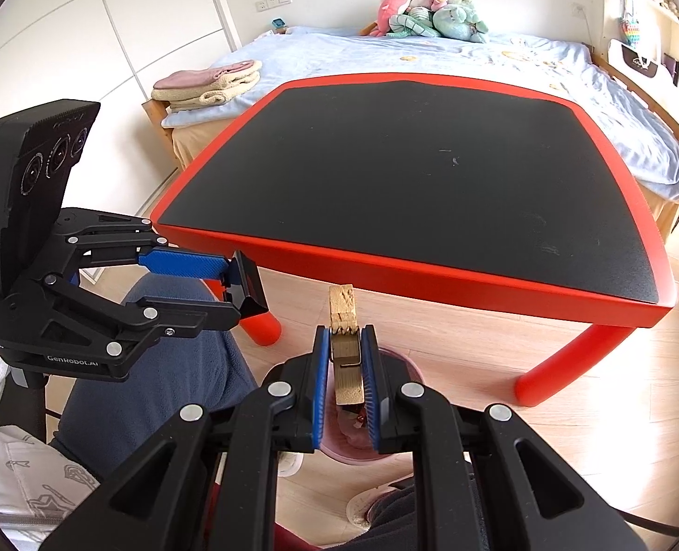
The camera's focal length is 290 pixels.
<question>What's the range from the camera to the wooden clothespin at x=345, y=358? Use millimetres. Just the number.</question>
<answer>121</answer>
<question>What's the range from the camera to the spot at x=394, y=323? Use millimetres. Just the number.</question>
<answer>709</answer>
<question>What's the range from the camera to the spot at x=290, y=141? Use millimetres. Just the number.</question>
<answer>399</answer>
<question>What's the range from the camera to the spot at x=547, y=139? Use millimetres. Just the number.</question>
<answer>306</answer>
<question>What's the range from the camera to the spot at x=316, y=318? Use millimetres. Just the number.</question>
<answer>757</answer>
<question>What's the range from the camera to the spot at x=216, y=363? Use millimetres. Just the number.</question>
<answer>299</answer>
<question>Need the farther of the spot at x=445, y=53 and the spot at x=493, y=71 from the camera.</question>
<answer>spot at x=445, y=53</answer>
